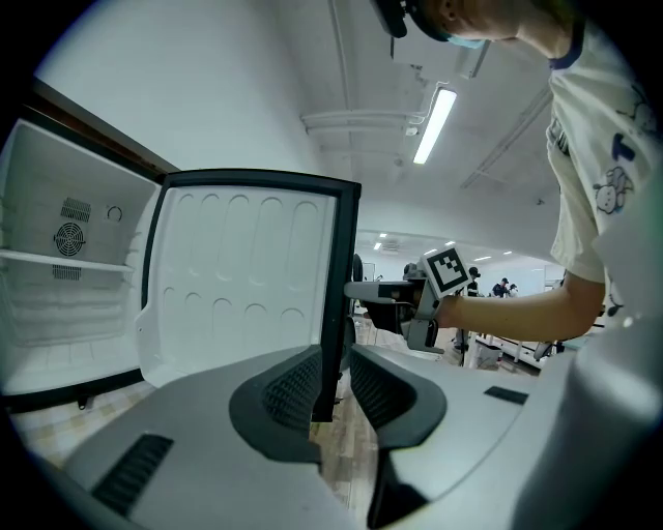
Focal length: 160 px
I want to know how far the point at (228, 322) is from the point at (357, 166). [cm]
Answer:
295.4
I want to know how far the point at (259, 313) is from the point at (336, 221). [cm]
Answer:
14.6
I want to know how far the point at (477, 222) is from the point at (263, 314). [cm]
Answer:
395.4
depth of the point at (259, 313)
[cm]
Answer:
16.9
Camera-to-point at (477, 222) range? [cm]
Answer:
252.0
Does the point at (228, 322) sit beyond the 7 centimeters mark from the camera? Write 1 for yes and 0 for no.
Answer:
1
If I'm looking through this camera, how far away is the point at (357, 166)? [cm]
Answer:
244.2
